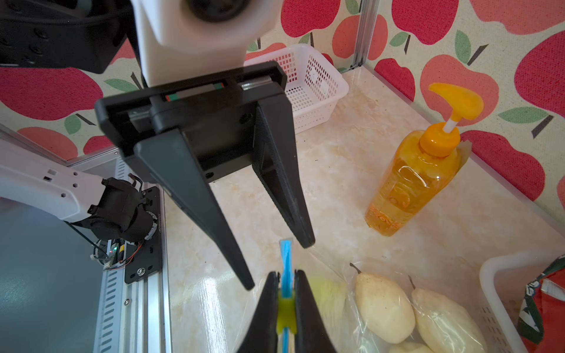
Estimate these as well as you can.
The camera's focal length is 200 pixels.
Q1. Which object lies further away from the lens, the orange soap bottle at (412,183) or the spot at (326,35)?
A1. spot at (326,35)

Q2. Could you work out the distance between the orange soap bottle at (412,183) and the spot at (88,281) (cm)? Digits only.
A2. 62.1

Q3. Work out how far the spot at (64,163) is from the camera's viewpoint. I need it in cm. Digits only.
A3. 58.4

